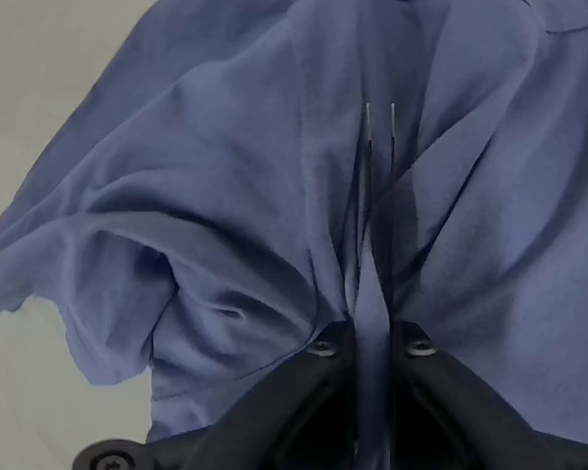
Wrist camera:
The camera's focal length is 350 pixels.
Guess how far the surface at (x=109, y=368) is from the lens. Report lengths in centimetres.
14.2 cm.
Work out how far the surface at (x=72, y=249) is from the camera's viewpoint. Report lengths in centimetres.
12.7 cm.
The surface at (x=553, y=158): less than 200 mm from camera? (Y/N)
Y.
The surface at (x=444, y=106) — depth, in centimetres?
11.3 cm.
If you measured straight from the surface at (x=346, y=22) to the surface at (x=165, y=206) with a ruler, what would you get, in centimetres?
9.7 cm.
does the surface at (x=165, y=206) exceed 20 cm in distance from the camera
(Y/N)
N.
